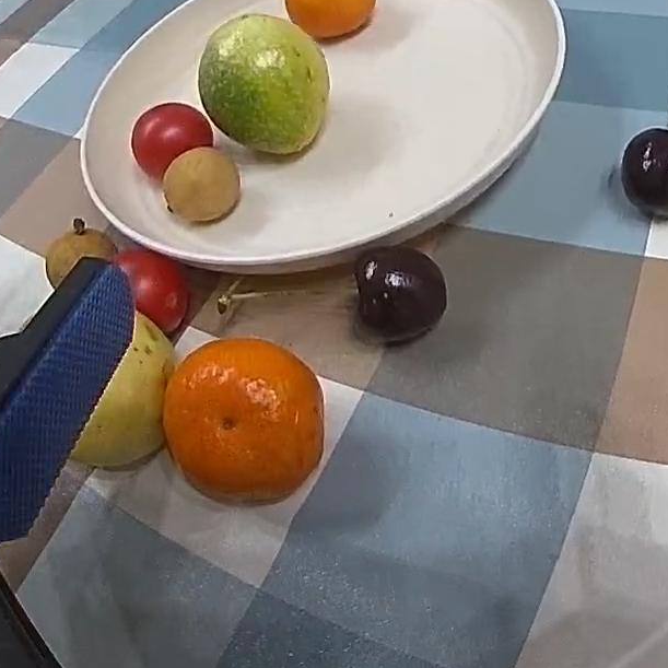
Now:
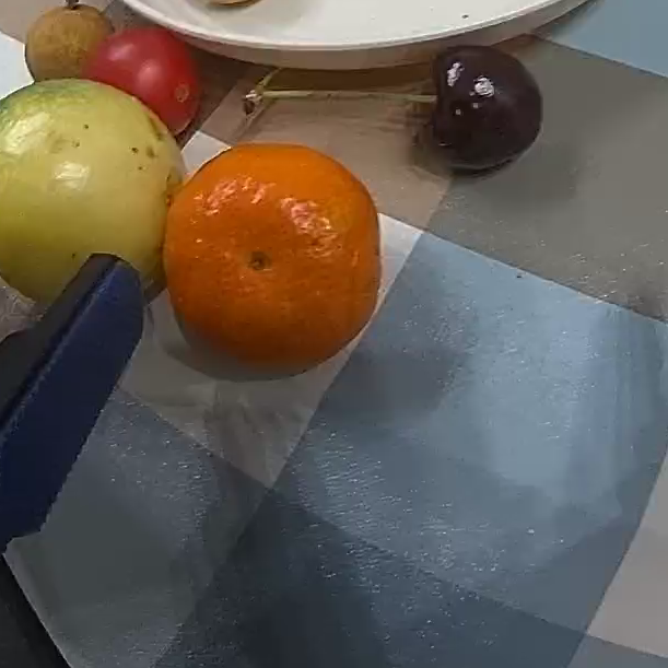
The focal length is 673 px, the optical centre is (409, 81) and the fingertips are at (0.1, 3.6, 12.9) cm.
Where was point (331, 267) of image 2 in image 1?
[279, 424]
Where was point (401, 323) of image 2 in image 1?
[349, 461]
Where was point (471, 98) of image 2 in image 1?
[383, 290]
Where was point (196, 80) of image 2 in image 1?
[181, 289]
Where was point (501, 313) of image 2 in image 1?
[428, 447]
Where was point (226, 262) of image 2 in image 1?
[205, 426]
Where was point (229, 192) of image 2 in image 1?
[203, 377]
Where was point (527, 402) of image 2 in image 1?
[451, 513]
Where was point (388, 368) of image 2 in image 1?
[340, 495]
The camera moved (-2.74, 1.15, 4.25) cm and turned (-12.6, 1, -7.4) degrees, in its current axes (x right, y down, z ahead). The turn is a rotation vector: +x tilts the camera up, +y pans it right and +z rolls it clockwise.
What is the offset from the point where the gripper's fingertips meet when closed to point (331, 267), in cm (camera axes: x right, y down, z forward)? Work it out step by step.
In image 1: (279, 424)
Lens distortion: too large to triangulate
Depth by eye ≈ 11.1 cm
Right of the camera = (x - centre x) * depth / focal length = (331 - 409) * 11.1 / 673 = -1.3 cm
Down from the camera = (y - centre y) * depth / focal length = (267 - 81) * 11.1 / 673 = 3.1 cm
From the fingertips = (right, down, depth) - fingertips = (-1.3, 3.1, 11.1) - (0.1, 3.6, 12.9) = (-1.4, -0.5, -1.8) cm
Between the fingers? yes
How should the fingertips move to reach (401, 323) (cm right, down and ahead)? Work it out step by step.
In image 1: (349, 461)
Lens distortion: too large to triangulate
Depth by eye ≈ 13.2 cm
Right of the camera ≈ -0.2 cm
Down from the camera ≈ 5.0 cm
From the fingertips = (right, down, depth) - fingertips = (-0.2, 5.0, 13.2) - (0.1, 3.6, 12.9) = (-0.3, 1.4, 0.3) cm
Between the fingers? maybe
